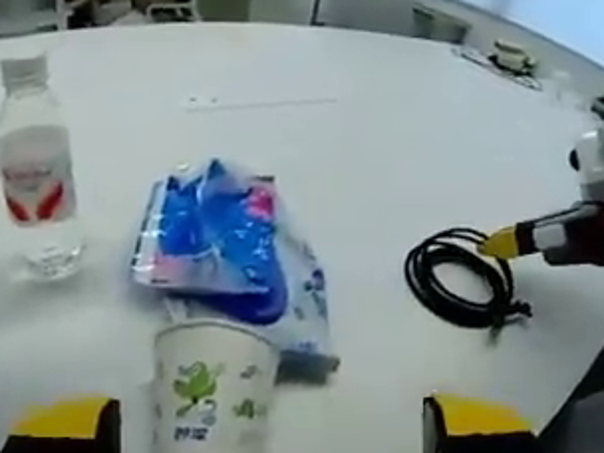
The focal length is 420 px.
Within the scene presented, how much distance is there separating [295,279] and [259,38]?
2.822ft

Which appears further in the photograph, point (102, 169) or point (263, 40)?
point (263, 40)

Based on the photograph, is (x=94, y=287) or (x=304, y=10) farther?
(x=304, y=10)

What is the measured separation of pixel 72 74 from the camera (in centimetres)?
62.4

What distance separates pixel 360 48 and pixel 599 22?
1860 mm

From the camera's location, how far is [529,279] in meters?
0.409

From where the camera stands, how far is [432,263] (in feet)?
1.277

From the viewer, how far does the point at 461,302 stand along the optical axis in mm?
345

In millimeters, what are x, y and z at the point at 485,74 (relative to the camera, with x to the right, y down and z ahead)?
(648, -523, 1299)

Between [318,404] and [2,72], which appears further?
[318,404]

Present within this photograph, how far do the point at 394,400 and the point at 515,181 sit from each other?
0.476 metres

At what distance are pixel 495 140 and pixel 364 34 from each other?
0.796 metres

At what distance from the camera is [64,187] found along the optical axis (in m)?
0.248

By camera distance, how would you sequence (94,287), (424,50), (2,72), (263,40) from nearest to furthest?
(2,72) → (94,287) → (263,40) → (424,50)

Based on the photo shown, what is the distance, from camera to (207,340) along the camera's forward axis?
21.0 centimetres

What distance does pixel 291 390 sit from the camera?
26.0 centimetres

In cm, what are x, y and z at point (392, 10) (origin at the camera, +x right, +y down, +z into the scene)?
(41.5, -95.2, 166.5)

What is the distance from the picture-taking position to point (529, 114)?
0.997m

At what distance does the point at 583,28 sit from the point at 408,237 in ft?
8.121

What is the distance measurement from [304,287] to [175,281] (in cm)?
10.4

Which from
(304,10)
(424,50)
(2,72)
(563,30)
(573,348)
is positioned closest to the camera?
(2,72)

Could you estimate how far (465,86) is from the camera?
105.0cm

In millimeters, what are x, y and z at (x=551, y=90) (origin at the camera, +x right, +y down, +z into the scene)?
(1051, -557, 1466)
